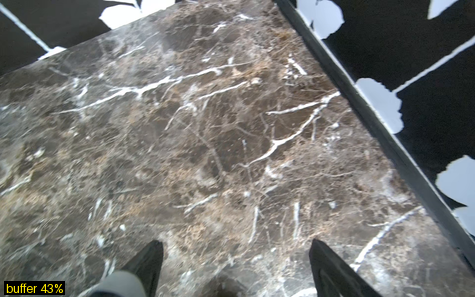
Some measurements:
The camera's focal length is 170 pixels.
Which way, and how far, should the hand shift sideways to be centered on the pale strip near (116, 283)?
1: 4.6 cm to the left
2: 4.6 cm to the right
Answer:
1
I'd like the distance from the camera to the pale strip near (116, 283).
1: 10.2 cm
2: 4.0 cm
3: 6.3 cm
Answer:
3
